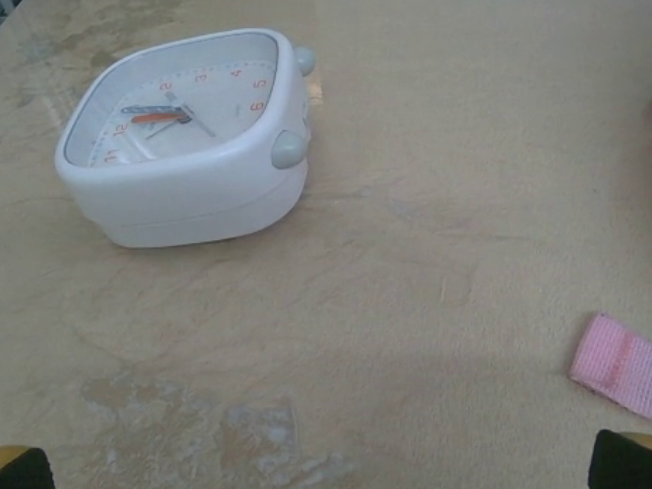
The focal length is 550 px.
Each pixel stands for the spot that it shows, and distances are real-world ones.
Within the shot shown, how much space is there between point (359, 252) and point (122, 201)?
3.43 inches

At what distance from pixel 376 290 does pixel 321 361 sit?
0.034 metres

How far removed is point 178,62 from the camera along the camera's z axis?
0.230 metres

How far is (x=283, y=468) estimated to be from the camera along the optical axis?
0.513 ft

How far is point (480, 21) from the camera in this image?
12.38 inches

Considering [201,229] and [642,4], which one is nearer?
[201,229]

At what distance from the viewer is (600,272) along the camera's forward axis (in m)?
0.194

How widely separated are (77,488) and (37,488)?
7.9 centimetres

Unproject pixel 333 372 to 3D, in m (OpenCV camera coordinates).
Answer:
(0.002, 0.041, 0.176)

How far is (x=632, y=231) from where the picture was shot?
8.06 inches

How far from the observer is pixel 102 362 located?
184 mm

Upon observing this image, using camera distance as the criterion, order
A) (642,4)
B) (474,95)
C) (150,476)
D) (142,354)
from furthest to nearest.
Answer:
(642,4) > (474,95) > (142,354) > (150,476)

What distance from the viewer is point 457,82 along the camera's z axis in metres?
0.276

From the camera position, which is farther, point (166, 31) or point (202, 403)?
point (166, 31)

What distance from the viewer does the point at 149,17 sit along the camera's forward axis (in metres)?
0.352

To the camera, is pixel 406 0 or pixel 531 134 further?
pixel 406 0

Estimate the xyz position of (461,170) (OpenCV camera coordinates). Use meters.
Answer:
(0.057, -0.031, 0.234)

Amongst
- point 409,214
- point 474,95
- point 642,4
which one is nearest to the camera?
point 409,214

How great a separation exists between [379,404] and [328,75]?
18.4 cm

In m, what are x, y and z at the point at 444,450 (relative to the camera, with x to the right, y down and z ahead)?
(0.034, 0.059, 0.157)

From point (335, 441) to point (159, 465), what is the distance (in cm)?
5.3

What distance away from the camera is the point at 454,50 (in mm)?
296

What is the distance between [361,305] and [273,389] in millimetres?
42
